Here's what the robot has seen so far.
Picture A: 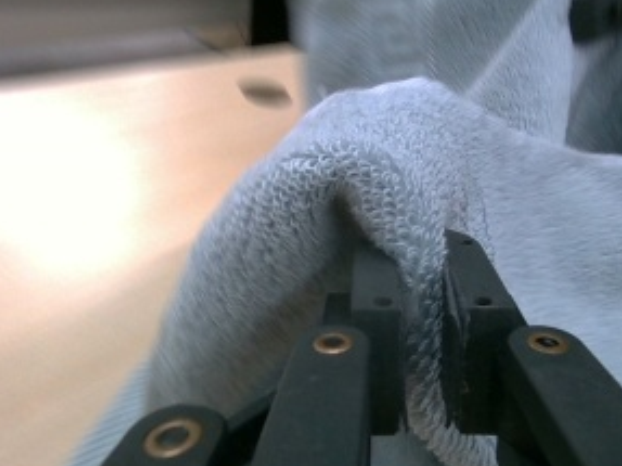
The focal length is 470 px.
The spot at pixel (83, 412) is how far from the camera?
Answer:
20.8 cm
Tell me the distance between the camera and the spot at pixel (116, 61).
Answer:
190.3 cm
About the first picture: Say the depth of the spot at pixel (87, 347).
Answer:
23.1 cm
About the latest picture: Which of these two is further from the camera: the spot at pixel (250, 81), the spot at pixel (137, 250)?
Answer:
The spot at pixel (250, 81)
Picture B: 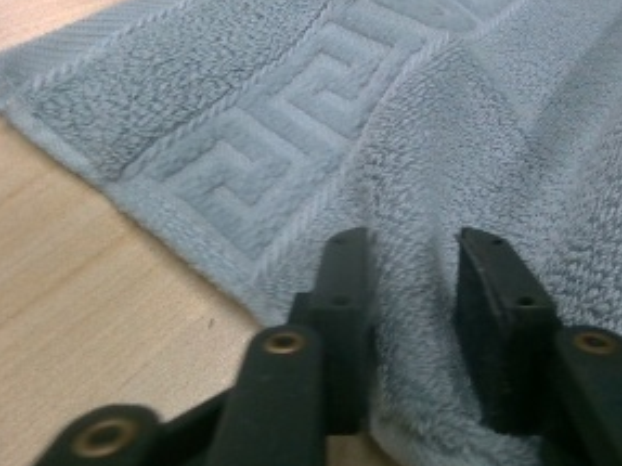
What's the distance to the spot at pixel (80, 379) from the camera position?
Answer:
10.2 cm
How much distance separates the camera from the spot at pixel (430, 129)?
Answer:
12.2 cm
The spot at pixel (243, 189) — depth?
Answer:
10.9 cm
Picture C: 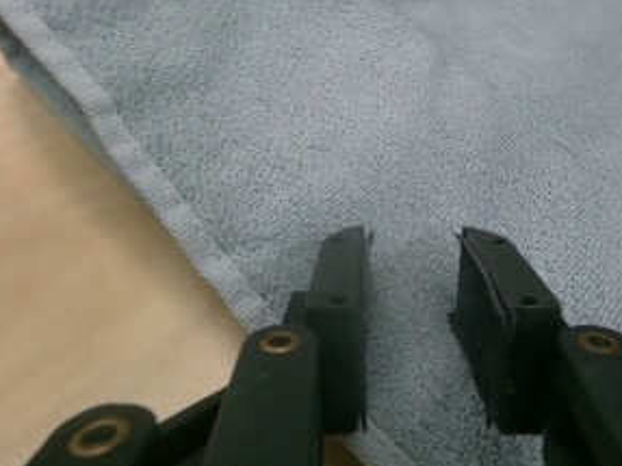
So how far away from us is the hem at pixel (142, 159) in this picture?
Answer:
10.5 cm
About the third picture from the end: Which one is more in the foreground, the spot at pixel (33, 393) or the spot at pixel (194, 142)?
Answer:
The spot at pixel (33, 393)
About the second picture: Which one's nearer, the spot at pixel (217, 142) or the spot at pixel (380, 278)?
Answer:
The spot at pixel (380, 278)
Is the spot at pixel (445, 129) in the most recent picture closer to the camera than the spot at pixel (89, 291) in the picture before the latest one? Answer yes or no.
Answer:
No
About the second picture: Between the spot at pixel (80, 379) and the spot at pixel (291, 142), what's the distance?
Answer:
7.2 cm
